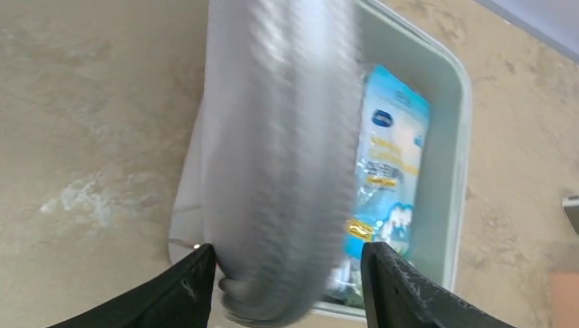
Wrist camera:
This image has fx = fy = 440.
Query: Compare the depth of pixel (x=495, y=60) and pixel (x=317, y=30). Which is farther?
Result: pixel (x=495, y=60)
Query: How far into the scene is pixel (x=377, y=301), counting from the camera? No need to be exact.
Result: 130mm
Query: Could you figure out which of pixel (x=338, y=72) and pixel (x=162, y=251) is farther away?
Result: pixel (x=162, y=251)
Query: Estimate depth: pixel (x=406, y=47). No need to be exact.
Result: 370mm
Query: the depth at pixel (x=111, y=24)? No need to be exact.
Result: 339mm
